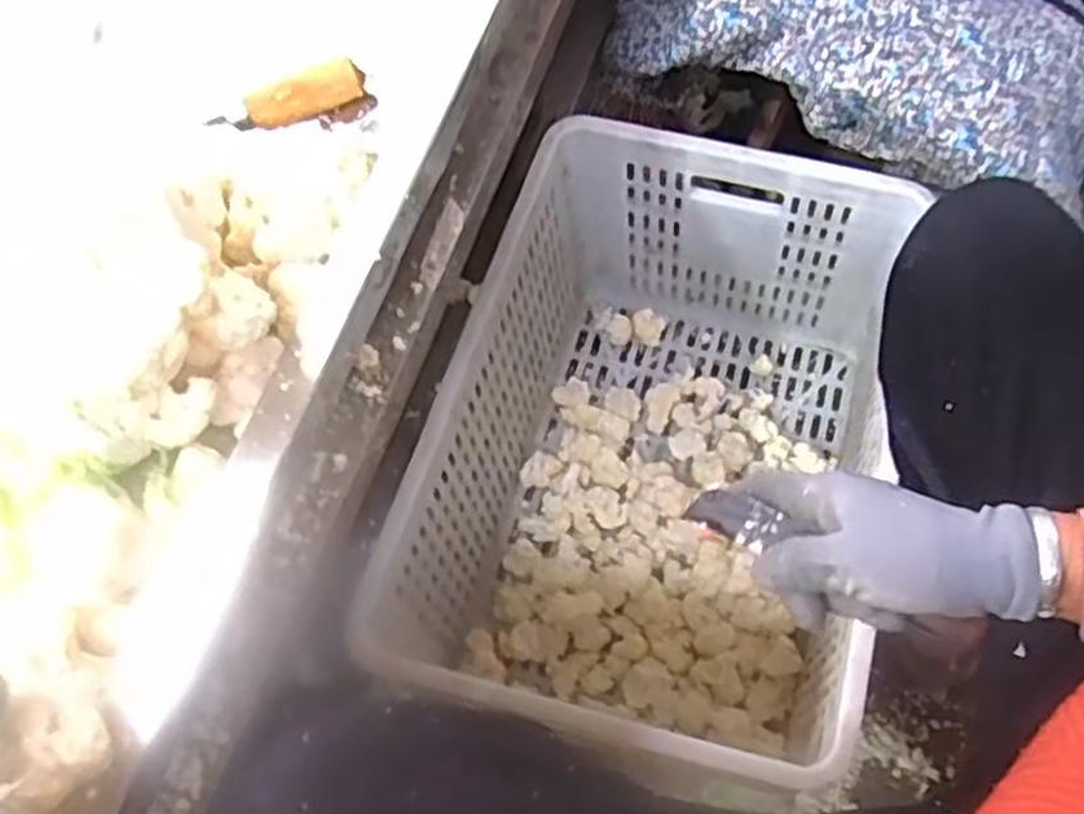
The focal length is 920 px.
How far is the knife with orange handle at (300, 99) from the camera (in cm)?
68.2
